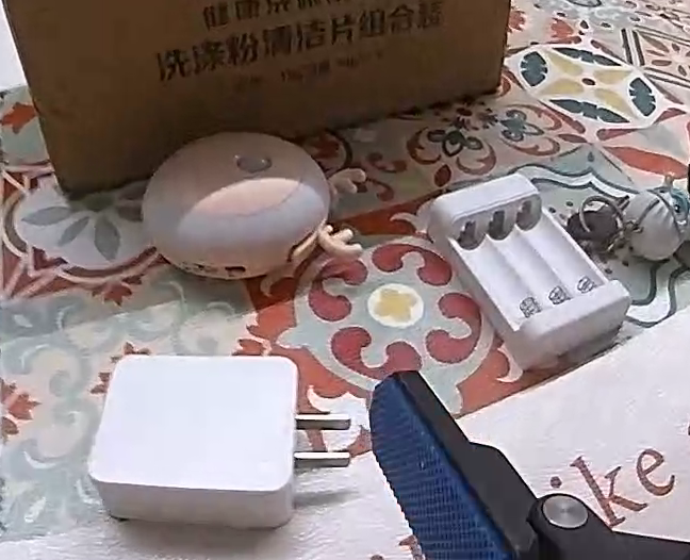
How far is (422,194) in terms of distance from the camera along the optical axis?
27.6 cm

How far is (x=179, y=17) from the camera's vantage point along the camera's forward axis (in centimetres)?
23.0

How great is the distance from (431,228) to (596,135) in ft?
0.40

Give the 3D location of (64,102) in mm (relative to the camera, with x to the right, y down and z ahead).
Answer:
(-109, -70, 233)

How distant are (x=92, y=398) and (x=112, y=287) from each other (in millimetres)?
51

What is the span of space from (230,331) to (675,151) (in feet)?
0.79

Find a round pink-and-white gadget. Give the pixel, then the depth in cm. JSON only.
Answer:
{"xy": [236, 206], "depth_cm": 22.2}

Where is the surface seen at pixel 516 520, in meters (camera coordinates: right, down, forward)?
(0.025, 0.032, 0.084)

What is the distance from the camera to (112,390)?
17.5cm

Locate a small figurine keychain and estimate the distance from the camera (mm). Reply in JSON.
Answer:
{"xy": [646, 219], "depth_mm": 234}

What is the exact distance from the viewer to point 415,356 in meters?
0.22

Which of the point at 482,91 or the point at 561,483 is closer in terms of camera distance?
the point at 561,483

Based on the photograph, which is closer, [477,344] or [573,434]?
[573,434]

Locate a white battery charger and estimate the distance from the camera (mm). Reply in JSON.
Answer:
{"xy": [529, 267], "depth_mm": 236}

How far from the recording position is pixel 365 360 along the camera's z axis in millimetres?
214

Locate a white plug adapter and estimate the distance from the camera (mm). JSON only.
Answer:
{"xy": [199, 443], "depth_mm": 165}

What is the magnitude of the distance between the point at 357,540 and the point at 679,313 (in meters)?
0.15

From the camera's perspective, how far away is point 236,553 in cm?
16.6

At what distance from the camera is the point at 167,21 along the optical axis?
23.0 centimetres

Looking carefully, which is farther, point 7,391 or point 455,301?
point 455,301

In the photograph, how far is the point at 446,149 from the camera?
29.7 cm
